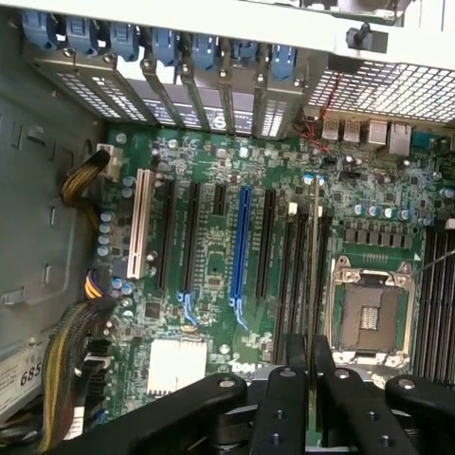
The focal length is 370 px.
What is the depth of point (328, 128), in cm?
30.3
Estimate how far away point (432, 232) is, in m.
0.327
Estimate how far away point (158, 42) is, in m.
0.185
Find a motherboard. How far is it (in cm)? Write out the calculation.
Pixel: (237, 242)
Edges: (93, 271), (411, 276)
Size in pixels = √((411 − 93)² + (276 − 271)²) = 318 px
True size ≈ 26.0 cm
Distance from the camera = focal length × true size / size in pixels = 370 × 26.0 / 318 = 30.3 cm
